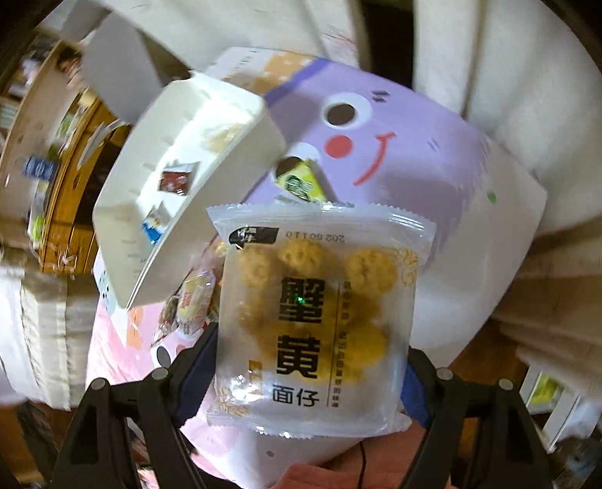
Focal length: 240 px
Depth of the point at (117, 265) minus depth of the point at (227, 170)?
It's 60 mm deeper.

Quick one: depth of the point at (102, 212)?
329 mm, roughly.

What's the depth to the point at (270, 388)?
The point at (270, 388) sits about 82 mm away.

